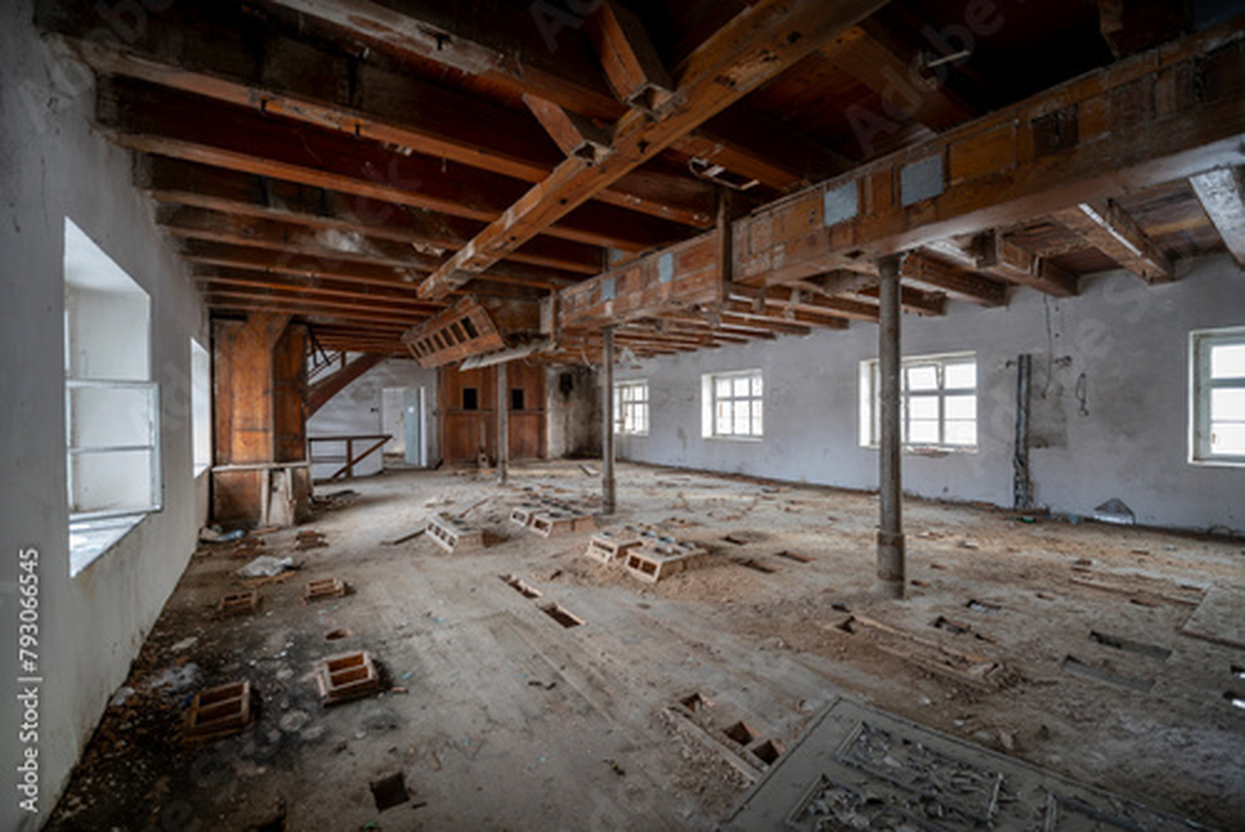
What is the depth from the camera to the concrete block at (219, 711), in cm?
242.2
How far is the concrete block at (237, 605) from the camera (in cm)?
378.3
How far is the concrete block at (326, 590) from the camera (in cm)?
409.4
